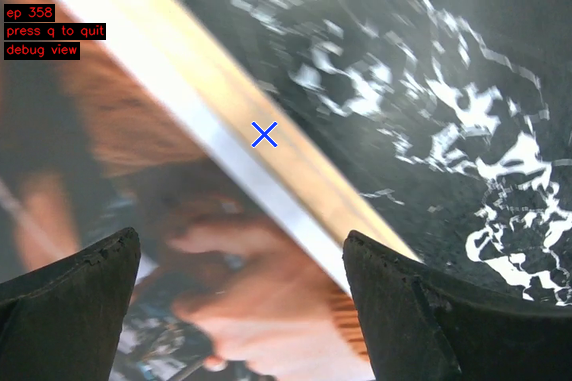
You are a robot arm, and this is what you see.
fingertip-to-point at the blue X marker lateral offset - right 12 mm
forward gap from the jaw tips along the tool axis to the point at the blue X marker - 53 mm
